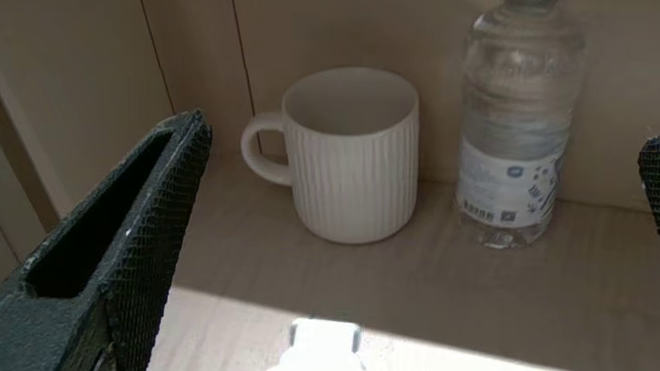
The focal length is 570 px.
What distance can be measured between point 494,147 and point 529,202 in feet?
0.152

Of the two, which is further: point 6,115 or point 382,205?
point 382,205

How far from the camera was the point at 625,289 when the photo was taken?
0.341m

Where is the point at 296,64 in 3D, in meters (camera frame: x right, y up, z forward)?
(-0.023, 0.089, 0.417)

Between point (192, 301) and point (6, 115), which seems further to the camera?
point (192, 301)

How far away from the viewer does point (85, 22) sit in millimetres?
330

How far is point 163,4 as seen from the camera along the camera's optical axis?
0.391 meters

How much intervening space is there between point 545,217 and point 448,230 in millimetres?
67

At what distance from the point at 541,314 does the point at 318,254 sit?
14.7 cm

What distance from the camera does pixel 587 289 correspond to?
34.4 cm

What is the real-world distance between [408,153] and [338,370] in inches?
7.76

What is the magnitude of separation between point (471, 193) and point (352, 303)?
10.2 cm

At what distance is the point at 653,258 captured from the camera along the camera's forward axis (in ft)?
1.173

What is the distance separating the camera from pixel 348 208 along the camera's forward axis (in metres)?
0.372

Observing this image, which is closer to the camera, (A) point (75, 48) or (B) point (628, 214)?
(A) point (75, 48)

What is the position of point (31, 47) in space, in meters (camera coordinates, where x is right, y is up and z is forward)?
(-0.149, 0.070, 0.297)

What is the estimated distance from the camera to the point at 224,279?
1.235 ft

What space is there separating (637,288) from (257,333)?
23.3 cm

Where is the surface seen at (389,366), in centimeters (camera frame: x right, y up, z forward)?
(3.3, -9.9, 31.6)

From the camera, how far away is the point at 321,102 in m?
0.389

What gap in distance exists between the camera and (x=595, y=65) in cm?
34.2
